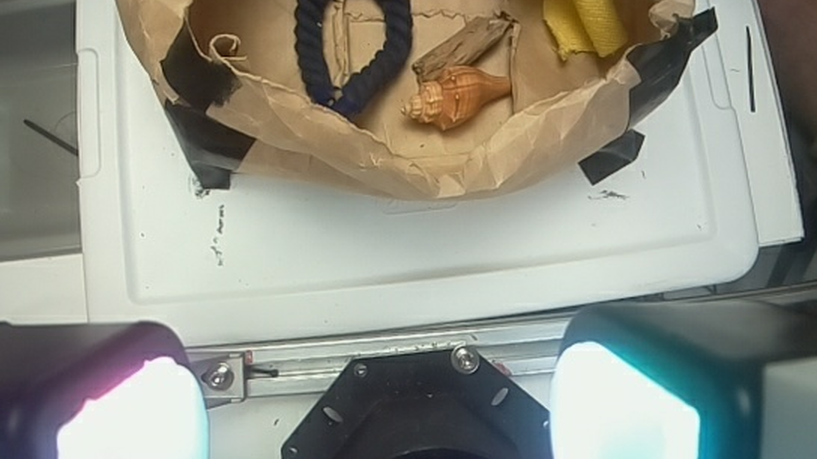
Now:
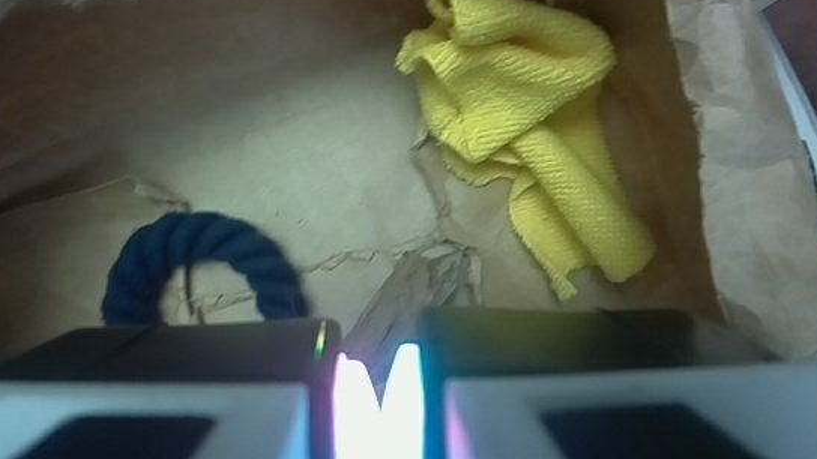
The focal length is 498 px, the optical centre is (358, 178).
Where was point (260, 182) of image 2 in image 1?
out of view
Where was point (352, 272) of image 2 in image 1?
[440, 20]
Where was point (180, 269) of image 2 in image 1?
out of view
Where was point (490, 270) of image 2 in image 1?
[523, 38]
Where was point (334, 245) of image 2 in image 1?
[434, 3]
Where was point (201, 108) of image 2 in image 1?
out of view
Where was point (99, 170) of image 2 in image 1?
out of view
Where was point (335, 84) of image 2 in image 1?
out of view
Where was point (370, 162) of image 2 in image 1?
out of view
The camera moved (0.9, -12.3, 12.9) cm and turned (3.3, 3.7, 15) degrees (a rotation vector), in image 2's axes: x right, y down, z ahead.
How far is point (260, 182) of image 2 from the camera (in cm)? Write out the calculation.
Same point in image 1: out of view, so can't triangulate
Depth by eye ≈ 19.1 cm
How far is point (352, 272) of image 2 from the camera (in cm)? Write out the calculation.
Same point in image 1: (440, 20)
Lens distortion: small
Corrected for the turn = (440, 20) rotated by (-3.3, -3.7, -15) degrees = (368, 40)
Disparity in y = 40 − 272 = -232 px
Pixels from centre = 40 − 178 = -138 px
Depth = (focal length × move down − pixels from centre × move ahead) ÷ disparity = (498 × (-12.3) − (-138) × 12.9) ÷ (-232) = (-6125.4 − (-1780.2)) ÷ (-232) = -4345.2 ÷ (-232) = 18.7 cm
